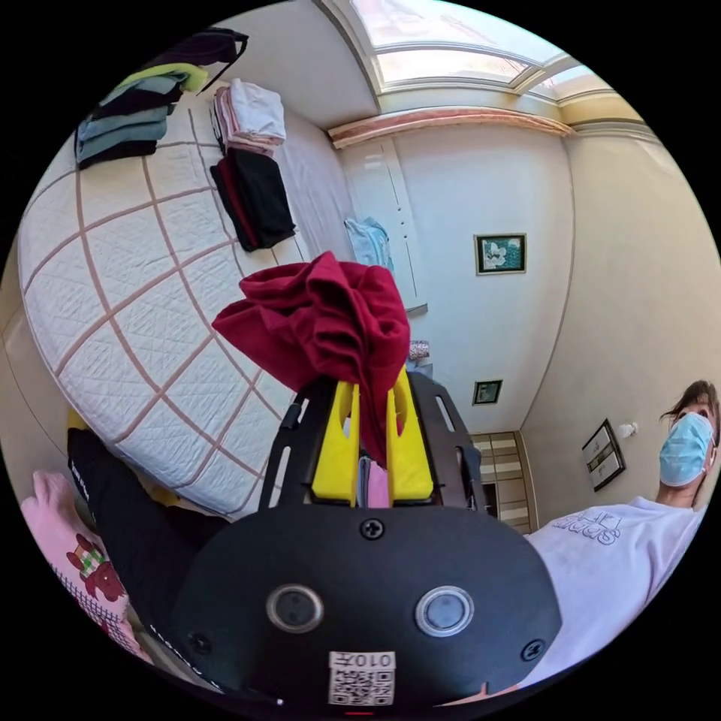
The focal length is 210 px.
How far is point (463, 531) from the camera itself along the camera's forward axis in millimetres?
43

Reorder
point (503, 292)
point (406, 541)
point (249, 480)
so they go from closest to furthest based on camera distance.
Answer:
1. point (406, 541)
2. point (249, 480)
3. point (503, 292)

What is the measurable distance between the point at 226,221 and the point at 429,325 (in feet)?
7.877

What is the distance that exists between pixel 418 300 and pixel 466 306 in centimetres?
58.0

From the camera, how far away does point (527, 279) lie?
1.824 m

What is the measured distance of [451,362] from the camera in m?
2.794

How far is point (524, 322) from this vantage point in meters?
2.163

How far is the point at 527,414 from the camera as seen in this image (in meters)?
3.176

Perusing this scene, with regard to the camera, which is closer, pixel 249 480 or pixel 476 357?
pixel 249 480

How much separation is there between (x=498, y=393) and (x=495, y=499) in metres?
1.868

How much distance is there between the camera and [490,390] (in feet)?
9.792

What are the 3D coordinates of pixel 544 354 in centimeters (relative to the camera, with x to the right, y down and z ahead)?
(261.7, -20.2, 235.2)

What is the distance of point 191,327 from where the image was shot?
0.370 m

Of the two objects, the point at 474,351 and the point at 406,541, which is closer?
the point at 406,541

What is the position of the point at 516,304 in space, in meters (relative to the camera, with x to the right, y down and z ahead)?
(1.845, -0.761, 2.057)

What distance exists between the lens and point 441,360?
281.0 cm

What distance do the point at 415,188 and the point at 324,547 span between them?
7.759 ft

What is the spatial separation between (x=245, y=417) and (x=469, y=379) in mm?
3091

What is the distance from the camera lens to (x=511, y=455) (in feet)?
10.530

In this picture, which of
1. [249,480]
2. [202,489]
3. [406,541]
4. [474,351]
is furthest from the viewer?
[474,351]

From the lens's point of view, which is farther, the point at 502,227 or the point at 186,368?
the point at 502,227

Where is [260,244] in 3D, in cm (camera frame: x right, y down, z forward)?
(-29.9, -36.1, 51.0)

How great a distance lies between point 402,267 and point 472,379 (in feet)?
6.396
